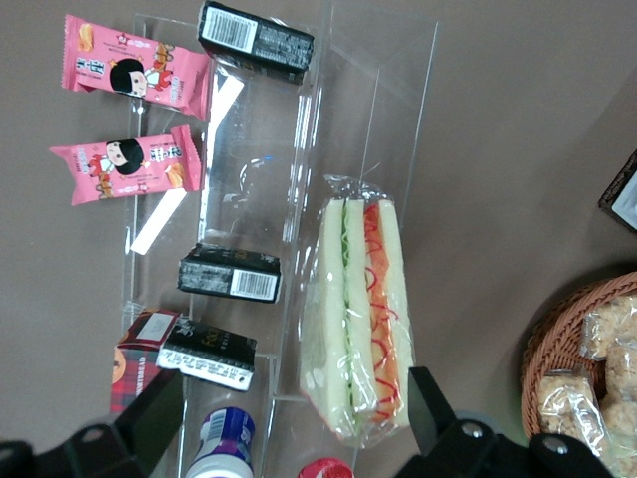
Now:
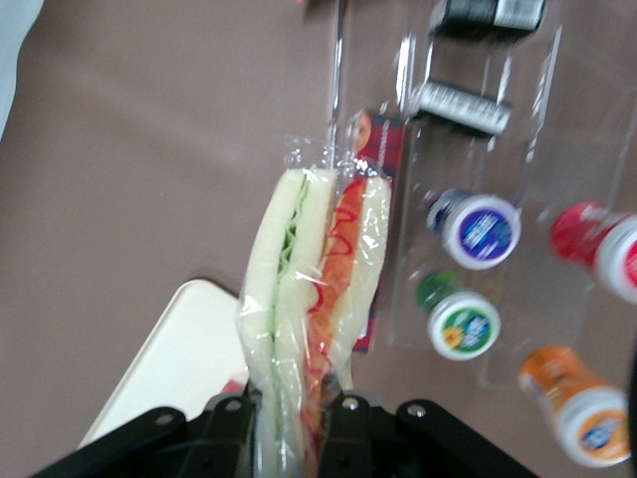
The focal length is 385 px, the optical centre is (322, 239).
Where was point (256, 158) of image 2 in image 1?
[50, 332]
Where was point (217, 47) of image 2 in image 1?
[2, 221]
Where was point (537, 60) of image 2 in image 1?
hidden
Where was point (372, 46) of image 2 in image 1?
[174, 232]
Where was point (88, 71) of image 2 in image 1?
out of view
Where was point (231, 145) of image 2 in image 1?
[21, 318]
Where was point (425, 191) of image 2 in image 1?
hidden
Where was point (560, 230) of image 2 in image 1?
out of view
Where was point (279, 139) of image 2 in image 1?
[76, 314]
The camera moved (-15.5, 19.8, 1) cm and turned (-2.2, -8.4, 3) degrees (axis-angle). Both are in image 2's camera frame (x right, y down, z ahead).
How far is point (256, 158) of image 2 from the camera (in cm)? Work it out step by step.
In image 1: (50, 332)
Lens distortion: small
Corrected for the turn = (50, 332) rotated by (2.2, 8.4, -3) degrees = (133, 321)
Parallax in y = 321 - 158 = 163 px
Pixels from centre = 321 - 239 = 82 px
Depth = (focal length × move down - pixels from centre × move ahead) / parallax = (385 × 19.8 - 82 × 1) / 163 = (7623 - 82) / 163 = 7541 / 163 = 46.3 cm
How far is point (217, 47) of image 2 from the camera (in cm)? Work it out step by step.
In image 1: (2, 221)
Lens distortion: small
Corrected for the turn = (2, 221) rotated by (2.2, 8.4, -3) degrees = (86, 222)
Parallax in y = 222 - 47 = 175 px
Pixels from centre = 222 - 239 = -17 px
Depth = (focal length × move down - pixels from centre × move ahead) / parallax = (385 × 19.8 - (-17) × 1) / 175 = (7623 - (-17)) / 175 = 7640 / 175 = 43.7 cm
